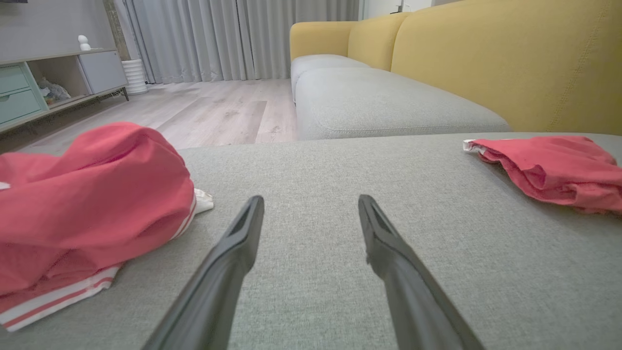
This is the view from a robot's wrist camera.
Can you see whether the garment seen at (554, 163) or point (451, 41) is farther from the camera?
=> point (451, 41)
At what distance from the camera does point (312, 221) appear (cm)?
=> approx. 22.6 cm
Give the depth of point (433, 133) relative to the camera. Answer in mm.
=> approx. 606 mm
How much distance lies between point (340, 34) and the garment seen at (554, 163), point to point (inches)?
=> approx. 106.6 in
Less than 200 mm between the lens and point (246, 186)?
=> no
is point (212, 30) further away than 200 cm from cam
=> yes
